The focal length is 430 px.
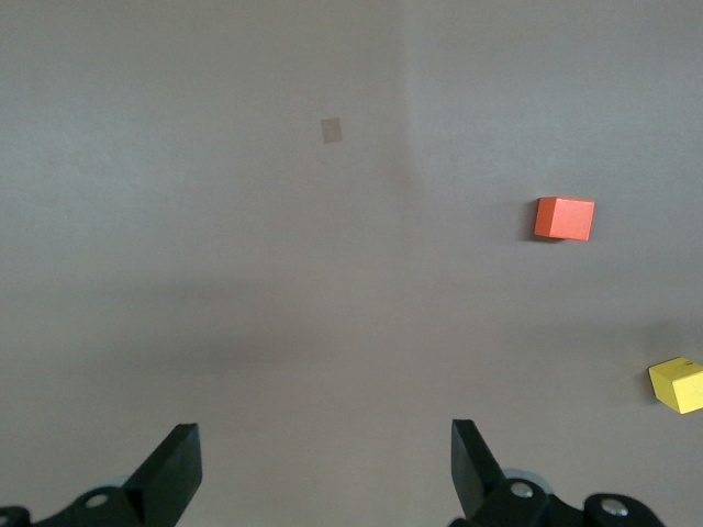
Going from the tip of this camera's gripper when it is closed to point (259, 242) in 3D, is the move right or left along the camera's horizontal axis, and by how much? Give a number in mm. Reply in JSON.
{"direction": "left", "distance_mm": 116}

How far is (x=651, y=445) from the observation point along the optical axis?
0.605 meters

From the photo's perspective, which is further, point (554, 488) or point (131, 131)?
point (554, 488)

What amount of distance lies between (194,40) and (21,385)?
529mm

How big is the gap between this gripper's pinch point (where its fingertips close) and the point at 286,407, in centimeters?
46.1

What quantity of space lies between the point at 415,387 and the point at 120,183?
0.479 meters

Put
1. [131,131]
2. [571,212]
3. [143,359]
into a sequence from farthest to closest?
[143,359], [131,131], [571,212]

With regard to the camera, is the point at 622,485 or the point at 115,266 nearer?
the point at 115,266

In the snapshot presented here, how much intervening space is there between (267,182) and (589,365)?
50.4cm

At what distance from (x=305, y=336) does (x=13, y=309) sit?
401 millimetres

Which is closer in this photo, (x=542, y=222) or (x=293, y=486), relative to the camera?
(x=542, y=222)

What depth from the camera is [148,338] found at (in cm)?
58.3

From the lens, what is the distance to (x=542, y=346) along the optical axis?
1.912 ft

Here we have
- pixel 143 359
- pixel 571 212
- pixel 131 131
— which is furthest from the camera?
pixel 143 359

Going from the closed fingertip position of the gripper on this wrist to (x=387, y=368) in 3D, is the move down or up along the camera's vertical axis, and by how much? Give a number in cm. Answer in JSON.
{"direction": "down", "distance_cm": 7.6}

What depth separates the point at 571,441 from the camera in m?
0.604

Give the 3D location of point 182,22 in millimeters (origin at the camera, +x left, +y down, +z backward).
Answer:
(212, -304, -520)

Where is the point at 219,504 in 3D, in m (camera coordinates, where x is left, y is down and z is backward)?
(0.200, 0.347, -0.620)

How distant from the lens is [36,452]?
0.608 m

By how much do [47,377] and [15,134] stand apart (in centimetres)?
32.8

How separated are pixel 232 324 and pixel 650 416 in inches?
23.71

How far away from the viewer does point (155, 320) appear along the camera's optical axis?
1.898ft

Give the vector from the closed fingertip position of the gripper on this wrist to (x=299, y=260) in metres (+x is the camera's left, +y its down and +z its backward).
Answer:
(0.064, -0.073, -0.401)

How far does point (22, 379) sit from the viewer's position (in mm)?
592

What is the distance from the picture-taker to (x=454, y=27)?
0.520 m

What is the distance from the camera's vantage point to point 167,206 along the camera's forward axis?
0.555 m

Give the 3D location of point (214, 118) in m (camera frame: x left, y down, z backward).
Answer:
(0.178, -0.191, -0.537)
